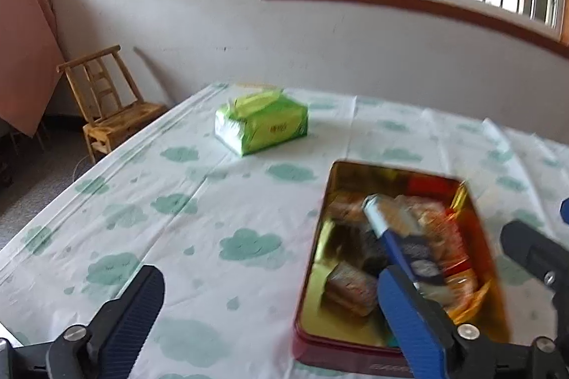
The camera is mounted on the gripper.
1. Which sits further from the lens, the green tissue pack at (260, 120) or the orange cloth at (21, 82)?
The orange cloth.
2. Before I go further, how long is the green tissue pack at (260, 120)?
15.9 cm.
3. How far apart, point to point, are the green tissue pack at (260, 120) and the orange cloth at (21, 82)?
195.1 cm.
